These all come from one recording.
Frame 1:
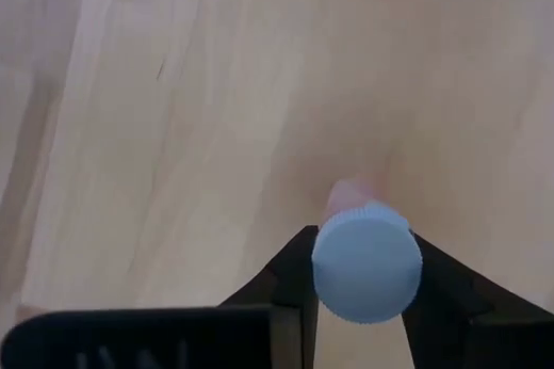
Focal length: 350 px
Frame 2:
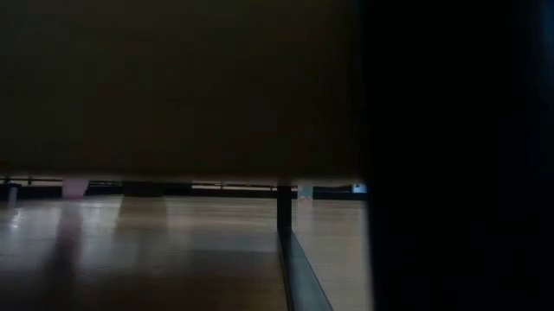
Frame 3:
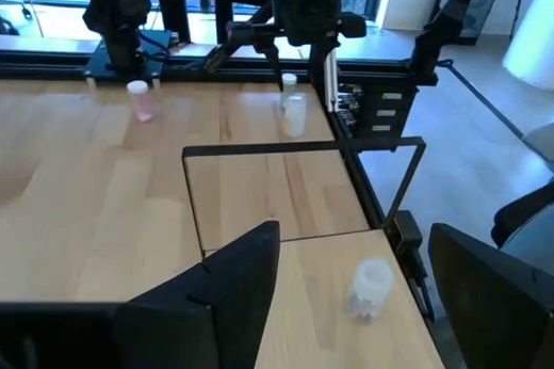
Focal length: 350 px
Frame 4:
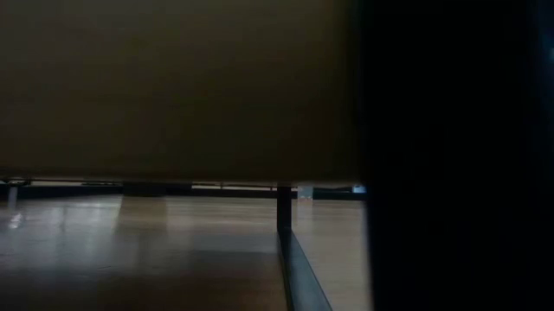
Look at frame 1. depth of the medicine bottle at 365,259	0.082 m
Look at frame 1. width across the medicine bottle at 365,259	0.025 m
